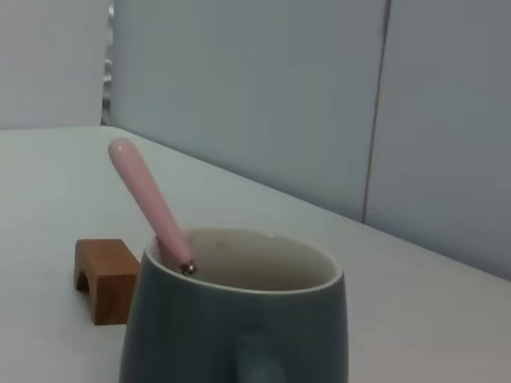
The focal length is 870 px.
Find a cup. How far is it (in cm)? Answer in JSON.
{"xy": [233, 367], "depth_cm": 31.4}
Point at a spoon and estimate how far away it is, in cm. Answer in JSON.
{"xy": [147, 202], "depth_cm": 36.2}
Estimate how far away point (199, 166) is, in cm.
89.9
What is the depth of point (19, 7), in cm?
96.6
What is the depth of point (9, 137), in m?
0.953
